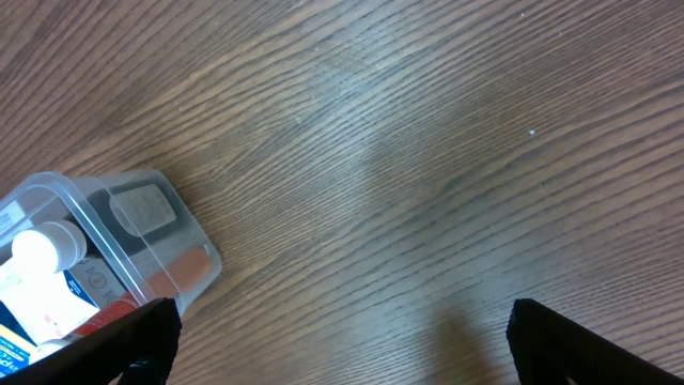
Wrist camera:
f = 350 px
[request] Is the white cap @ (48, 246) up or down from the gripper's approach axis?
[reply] down
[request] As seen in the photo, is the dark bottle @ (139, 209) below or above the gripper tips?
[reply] above
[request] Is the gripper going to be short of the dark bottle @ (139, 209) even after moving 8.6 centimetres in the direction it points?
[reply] yes
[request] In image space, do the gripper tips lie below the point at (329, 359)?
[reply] no
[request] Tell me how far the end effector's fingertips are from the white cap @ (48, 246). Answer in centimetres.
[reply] 19.4
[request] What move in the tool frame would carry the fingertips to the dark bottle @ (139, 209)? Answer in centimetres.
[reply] left by 14.7 / down by 4.6 / forward by 15.1
